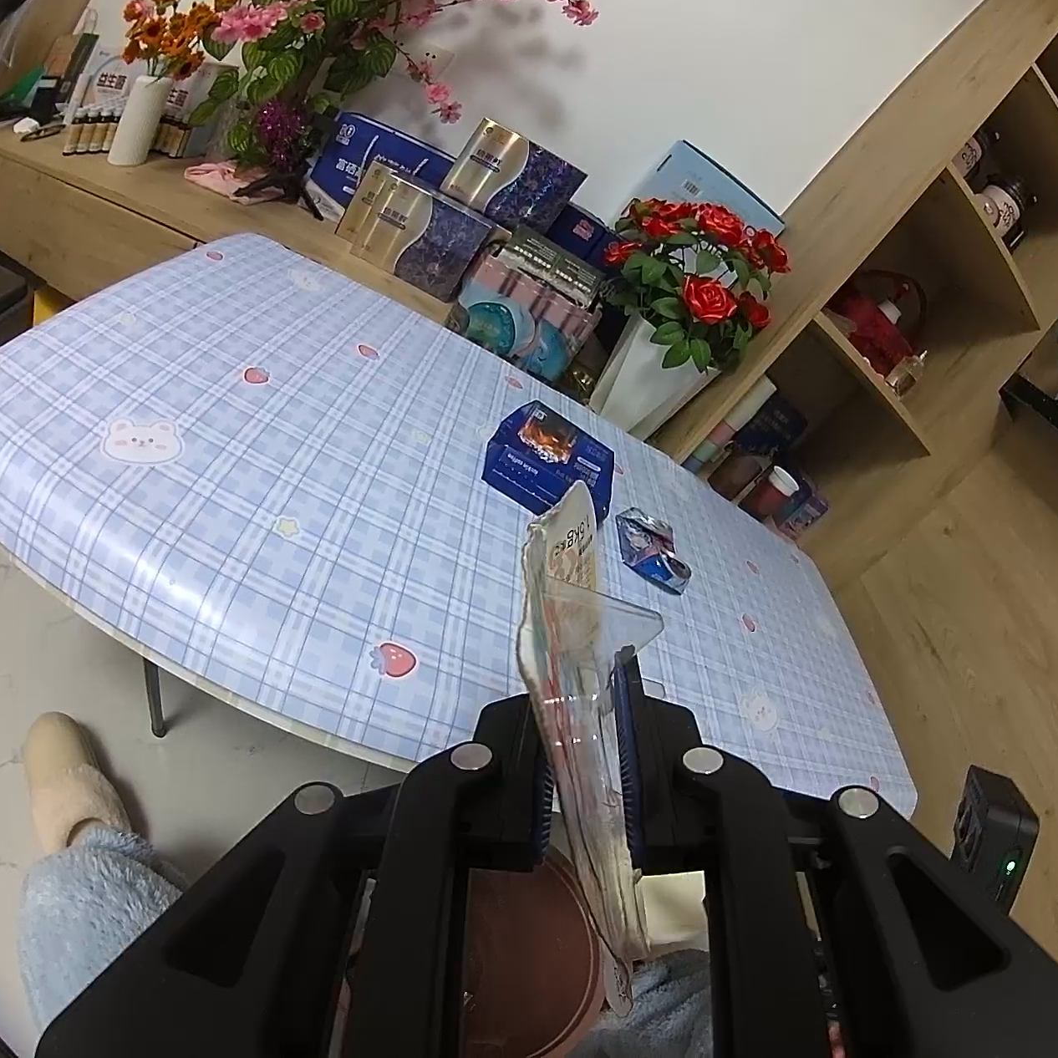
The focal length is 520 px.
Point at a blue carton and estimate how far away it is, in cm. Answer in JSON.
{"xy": [538, 433], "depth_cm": 57.2}
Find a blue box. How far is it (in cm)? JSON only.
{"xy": [362, 139], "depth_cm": 70.0}
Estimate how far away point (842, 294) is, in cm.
89.2
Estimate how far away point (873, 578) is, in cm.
98.2
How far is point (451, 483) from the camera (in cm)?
45.3
